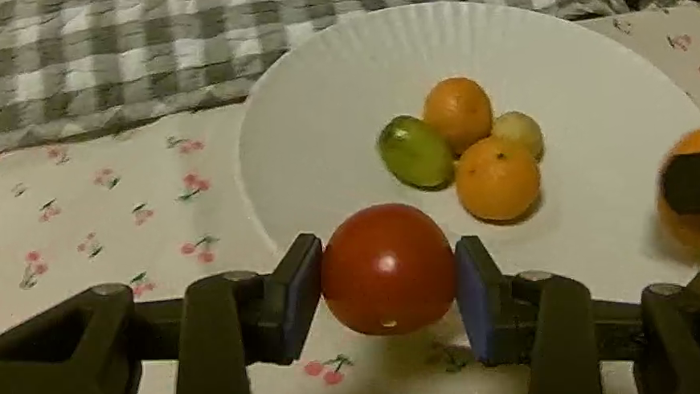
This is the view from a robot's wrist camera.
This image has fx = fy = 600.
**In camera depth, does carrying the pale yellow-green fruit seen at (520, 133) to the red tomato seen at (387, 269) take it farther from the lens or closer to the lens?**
Closer

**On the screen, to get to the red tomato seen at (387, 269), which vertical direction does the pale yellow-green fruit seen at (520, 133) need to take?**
Down

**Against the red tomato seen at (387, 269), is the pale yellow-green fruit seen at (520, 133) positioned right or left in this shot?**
Right

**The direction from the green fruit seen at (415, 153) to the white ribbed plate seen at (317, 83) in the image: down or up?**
Up

